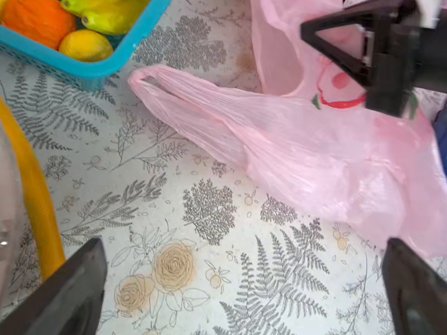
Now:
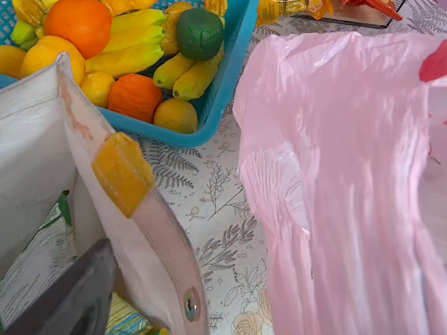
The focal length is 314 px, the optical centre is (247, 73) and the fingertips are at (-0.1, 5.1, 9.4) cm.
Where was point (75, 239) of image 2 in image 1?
out of view
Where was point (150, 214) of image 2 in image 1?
out of view
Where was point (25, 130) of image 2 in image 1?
out of view
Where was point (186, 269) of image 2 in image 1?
[6, 195]
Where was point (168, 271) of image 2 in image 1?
out of view
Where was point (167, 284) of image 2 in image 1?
out of view
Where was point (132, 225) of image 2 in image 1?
out of view
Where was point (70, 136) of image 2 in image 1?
out of view
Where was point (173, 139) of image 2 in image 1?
[73, 68]
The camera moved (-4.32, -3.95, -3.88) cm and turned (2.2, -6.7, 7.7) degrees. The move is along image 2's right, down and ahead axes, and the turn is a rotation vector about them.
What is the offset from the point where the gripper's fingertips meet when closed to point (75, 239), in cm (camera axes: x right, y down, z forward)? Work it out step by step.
Match in image 1: out of view, so can't triangulate
Depth by eye ≈ 23.4 cm
Right of the camera ≈ -12.8 cm
Down from the camera ≈ 11.5 cm
From the fingertips = (right, down, depth) − fingertips = (-12.8, 11.5, 23.4) − (-0.1, 5.1, 9.4) = (-12.7, 6.4, 14.0) cm
If I closed now, would that point be between the fingertips? no
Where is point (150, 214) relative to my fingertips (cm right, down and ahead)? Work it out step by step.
Match in image 1: out of view, so can't triangulate
Depth by eye ≈ 19.0 cm
Right of the camera ≈ -5.9 cm
Down from the camera ≈ 7.9 cm
From the fingertips = (right, down, depth) − fingertips = (-5.9, 7.9, 19.0) − (-0.1, 5.1, 9.4) = (-5.8, 2.8, 9.6) cm
If I closed now, would that point be between the fingertips? no
